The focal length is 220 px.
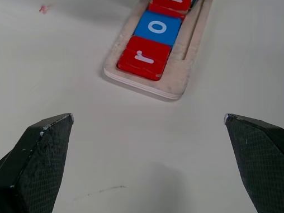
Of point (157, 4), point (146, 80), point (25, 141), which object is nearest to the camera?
point (25, 141)

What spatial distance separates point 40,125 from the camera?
0.076 m

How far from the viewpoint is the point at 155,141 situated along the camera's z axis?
0.441 feet

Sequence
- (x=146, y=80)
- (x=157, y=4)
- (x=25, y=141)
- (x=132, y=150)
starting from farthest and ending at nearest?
(x=157, y=4) > (x=146, y=80) > (x=132, y=150) > (x=25, y=141)

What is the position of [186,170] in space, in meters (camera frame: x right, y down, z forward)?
(0.026, 0.037, 0.128)

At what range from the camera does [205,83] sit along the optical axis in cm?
16.0

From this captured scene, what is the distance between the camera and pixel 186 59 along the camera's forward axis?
0.537 ft

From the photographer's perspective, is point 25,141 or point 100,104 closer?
point 25,141

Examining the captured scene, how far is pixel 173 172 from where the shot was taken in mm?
127

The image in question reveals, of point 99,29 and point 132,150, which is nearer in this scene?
point 132,150

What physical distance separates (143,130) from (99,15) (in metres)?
0.100

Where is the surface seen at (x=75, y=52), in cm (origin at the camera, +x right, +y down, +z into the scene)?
(-4.7, -3.8, 15.4)

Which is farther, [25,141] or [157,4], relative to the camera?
[157,4]

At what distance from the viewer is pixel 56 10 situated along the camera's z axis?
17.0 centimetres

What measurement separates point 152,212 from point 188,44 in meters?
0.121

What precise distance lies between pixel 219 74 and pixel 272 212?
0.110 m

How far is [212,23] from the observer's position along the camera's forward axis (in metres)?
0.190

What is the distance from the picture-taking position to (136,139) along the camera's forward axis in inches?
5.23

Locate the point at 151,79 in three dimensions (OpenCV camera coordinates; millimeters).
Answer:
(6, -18, 149)

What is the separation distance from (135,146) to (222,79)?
8.2cm

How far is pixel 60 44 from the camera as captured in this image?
15.5cm

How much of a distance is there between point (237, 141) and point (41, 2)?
6.88 inches
